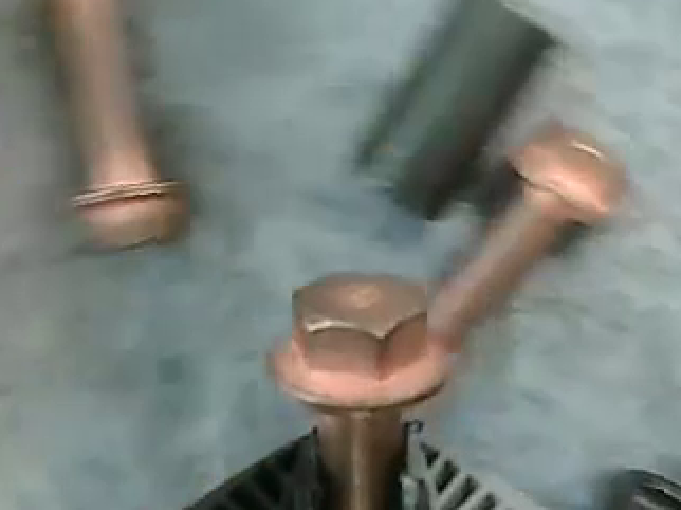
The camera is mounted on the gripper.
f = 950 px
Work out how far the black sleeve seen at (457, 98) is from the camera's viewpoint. 14.8 cm
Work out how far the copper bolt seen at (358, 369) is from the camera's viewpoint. 10.8 cm
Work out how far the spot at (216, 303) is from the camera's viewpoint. 18.2 cm
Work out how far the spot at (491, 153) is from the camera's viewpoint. 16.5 cm
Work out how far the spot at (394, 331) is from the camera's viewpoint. 10.6 cm
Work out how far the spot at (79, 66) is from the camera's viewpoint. 17.7 cm
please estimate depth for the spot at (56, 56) 18.5 cm
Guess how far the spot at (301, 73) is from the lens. 17.4 cm
